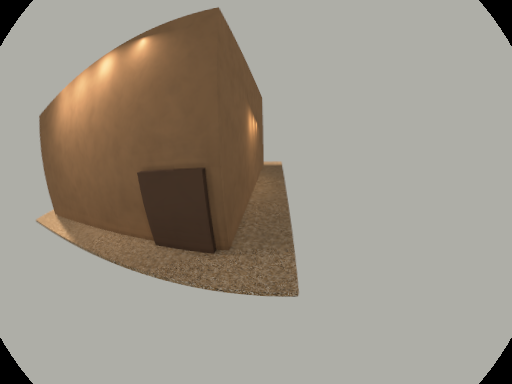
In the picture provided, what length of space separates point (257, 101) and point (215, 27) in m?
3.043

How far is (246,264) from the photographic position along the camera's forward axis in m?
1.434

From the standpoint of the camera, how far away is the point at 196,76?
1135mm

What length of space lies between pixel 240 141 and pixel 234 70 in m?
0.857

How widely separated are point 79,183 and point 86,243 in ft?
2.906

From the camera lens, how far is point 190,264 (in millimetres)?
1412

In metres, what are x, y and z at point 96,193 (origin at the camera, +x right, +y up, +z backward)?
(-2.073, -0.019, -1.648)

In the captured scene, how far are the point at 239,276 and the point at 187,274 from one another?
1.438ft

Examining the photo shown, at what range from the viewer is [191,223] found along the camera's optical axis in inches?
58.45

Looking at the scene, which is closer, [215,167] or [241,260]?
[215,167]

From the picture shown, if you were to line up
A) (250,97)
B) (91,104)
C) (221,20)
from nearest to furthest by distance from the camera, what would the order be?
(221,20), (91,104), (250,97)

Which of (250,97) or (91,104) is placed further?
(250,97)

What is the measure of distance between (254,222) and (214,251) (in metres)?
0.710

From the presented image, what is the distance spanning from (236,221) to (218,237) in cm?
38.9

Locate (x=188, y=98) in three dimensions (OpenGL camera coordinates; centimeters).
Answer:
(-53.4, 74.0, -120.1)

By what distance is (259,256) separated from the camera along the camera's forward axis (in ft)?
5.033

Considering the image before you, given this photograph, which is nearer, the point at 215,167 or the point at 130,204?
the point at 215,167

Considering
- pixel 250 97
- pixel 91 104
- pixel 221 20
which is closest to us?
pixel 221 20

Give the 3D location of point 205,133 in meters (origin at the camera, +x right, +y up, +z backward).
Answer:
(-0.390, 0.452, -1.284)

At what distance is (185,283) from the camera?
1.216m

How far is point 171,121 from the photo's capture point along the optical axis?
4.182ft

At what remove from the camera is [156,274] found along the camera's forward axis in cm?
124.4

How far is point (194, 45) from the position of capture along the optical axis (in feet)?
3.407
